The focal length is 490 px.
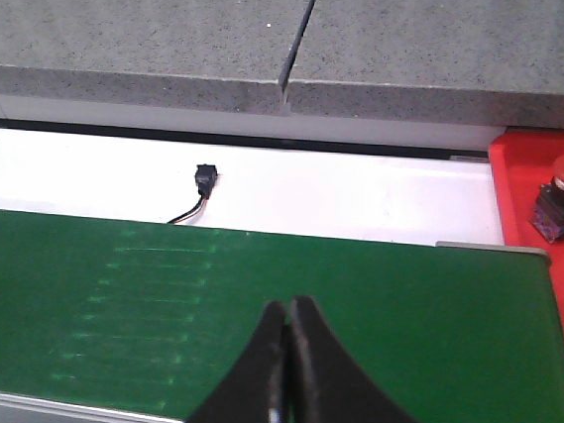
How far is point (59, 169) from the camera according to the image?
55.3 centimetres

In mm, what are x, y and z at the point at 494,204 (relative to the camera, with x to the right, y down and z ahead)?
(205, -7, 474)

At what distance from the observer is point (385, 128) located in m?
0.513

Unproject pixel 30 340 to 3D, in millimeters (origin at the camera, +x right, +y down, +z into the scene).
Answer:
(-169, 87, 333)

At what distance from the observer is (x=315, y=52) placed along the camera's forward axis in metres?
0.503

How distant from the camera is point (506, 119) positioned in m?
0.460

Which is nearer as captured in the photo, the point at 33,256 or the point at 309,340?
the point at 309,340

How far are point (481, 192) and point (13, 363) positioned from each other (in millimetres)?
423

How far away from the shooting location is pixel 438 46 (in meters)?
0.495

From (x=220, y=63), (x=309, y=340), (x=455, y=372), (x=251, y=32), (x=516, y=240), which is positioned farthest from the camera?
(x=251, y=32)

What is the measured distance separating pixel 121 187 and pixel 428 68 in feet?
1.106

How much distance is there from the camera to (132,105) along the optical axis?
55.1 centimetres

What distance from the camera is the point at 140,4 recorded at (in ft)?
1.974

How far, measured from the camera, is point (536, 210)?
1.433 feet

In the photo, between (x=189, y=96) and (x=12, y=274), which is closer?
(x=12, y=274)

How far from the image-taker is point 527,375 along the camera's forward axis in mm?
294

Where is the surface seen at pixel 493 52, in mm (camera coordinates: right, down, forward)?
(207, -155, 478)

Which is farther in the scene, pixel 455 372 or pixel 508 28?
pixel 508 28

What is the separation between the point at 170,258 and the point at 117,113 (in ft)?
0.886

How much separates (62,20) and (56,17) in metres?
0.013

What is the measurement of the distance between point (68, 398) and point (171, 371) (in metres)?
0.063

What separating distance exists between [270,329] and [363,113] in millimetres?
414

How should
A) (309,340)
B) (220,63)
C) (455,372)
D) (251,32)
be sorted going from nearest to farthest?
(309,340) → (455,372) → (220,63) → (251,32)
